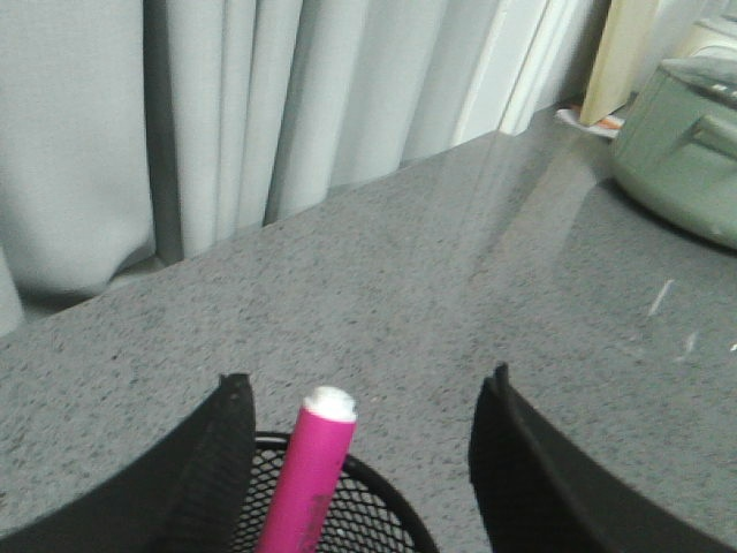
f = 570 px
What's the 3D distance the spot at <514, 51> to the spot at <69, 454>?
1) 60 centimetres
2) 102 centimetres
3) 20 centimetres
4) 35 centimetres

1) 60 centimetres

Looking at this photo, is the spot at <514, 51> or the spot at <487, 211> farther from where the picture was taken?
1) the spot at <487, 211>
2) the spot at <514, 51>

2) the spot at <514, 51>

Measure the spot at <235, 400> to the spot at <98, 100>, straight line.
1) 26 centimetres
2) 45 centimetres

1) 26 centimetres

